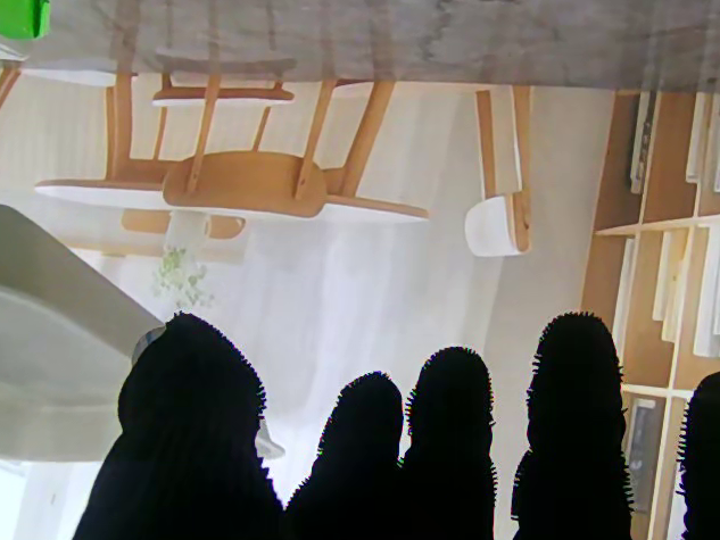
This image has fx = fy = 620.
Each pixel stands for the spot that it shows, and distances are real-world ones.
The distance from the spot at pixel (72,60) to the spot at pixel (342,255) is 0.33 m.
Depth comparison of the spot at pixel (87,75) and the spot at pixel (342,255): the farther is the spot at pixel (87,75).
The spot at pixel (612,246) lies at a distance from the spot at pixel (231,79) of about 0.37 m.
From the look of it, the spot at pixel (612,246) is 0.44 m from the camera.
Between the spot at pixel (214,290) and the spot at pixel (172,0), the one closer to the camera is the spot at pixel (172,0).
